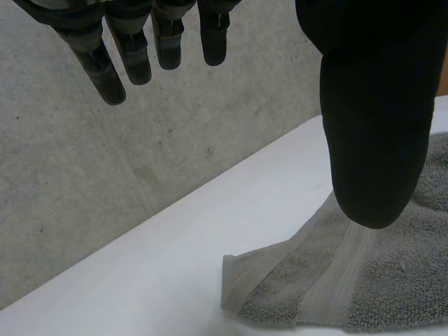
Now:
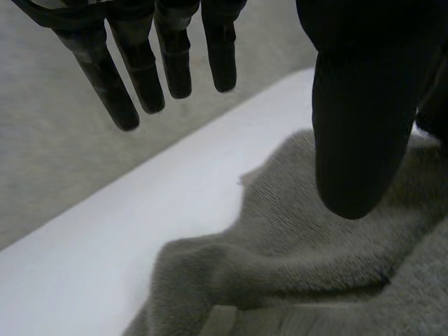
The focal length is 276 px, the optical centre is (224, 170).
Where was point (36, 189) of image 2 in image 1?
[62, 232]
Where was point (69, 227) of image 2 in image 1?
[92, 274]
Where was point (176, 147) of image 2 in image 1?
[200, 191]
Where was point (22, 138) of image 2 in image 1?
[54, 183]
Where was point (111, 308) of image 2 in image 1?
out of view
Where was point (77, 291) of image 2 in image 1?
out of view
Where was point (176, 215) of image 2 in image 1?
[201, 268]
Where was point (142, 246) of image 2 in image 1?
[165, 302]
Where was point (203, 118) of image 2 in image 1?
[227, 162]
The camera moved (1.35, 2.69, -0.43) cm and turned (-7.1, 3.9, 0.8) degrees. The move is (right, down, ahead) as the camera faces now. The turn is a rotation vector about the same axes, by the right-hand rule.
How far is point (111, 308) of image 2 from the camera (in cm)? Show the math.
Same point in image 1: out of view, so can't triangulate
Depth ~ 32.3 cm
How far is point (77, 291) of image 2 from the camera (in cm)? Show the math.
Same point in image 1: out of view, so can't triangulate
Depth ~ 36.1 cm
